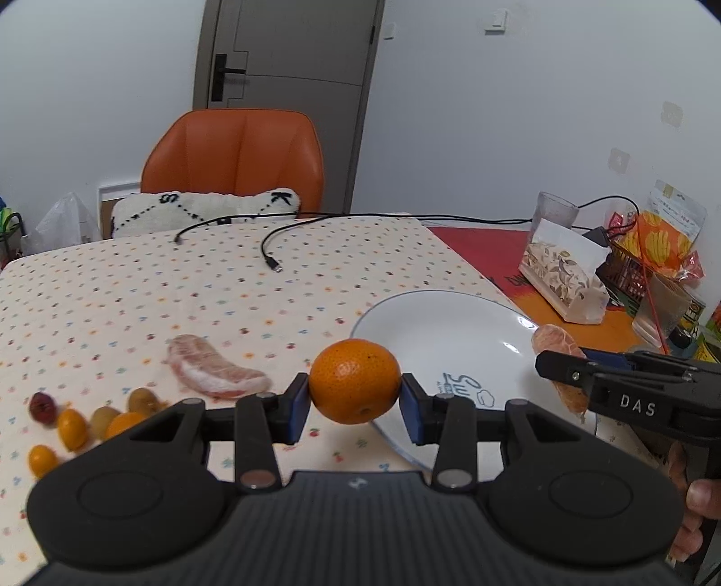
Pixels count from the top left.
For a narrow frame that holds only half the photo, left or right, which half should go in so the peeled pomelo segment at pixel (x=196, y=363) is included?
Left.

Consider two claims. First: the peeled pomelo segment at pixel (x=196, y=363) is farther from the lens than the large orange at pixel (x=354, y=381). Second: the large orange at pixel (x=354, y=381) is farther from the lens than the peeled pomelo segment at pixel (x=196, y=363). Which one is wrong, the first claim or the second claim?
The second claim.

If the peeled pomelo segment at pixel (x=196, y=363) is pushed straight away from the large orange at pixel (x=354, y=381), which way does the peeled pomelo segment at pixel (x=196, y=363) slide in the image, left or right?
Left.

